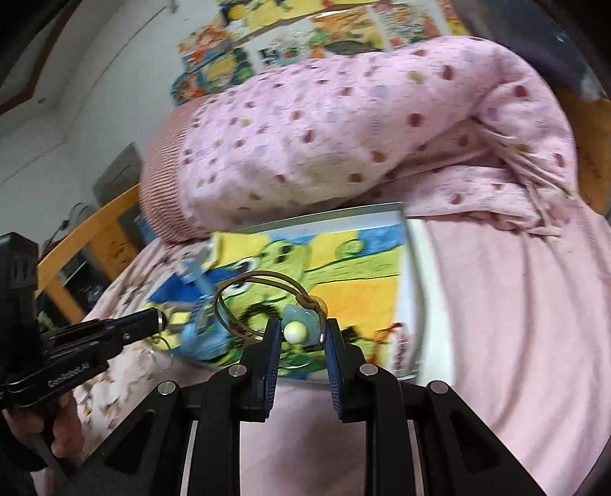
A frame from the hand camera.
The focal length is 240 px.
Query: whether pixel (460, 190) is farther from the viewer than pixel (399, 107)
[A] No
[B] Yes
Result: B
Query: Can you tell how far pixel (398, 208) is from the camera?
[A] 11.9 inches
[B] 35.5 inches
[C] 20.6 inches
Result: A
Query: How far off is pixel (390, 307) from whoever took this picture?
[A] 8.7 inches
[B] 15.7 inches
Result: A
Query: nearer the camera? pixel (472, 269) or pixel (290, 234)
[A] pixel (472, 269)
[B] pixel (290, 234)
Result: A
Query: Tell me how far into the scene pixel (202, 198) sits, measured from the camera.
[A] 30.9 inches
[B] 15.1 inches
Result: B
